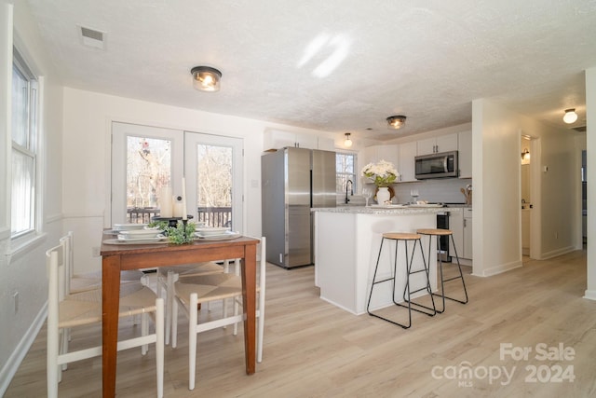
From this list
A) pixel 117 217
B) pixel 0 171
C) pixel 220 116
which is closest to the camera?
pixel 0 171

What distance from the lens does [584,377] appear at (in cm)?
164

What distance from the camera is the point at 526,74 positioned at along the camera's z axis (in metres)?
2.97

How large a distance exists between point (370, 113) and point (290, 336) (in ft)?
11.1

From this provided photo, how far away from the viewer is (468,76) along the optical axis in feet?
9.95

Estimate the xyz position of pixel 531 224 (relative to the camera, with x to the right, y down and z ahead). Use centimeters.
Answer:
(401, 43, 482)

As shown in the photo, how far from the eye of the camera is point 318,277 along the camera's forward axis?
3051 millimetres

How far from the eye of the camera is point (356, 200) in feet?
18.5

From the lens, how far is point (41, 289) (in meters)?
2.34

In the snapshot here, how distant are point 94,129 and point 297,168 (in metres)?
2.70

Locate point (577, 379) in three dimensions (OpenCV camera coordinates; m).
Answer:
(1.61, 1.04, 1.61)

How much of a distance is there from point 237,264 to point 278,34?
6.02ft

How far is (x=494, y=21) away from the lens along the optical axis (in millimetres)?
2072

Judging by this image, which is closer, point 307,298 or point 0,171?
point 0,171

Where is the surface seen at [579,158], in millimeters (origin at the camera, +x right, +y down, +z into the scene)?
(5740, -816, 5719)

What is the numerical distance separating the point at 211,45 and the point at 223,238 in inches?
68.5

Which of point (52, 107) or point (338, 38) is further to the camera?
point (52, 107)

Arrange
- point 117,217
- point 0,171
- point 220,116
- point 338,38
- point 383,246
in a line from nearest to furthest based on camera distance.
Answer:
point 0,171 < point 338,38 < point 383,246 < point 117,217 < point 220,116

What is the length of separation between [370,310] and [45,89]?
3.53m

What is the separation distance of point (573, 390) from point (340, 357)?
49.6 inches

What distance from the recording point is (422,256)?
9.75 feet

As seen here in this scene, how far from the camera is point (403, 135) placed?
588cm

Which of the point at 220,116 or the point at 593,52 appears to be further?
the point at 220,116
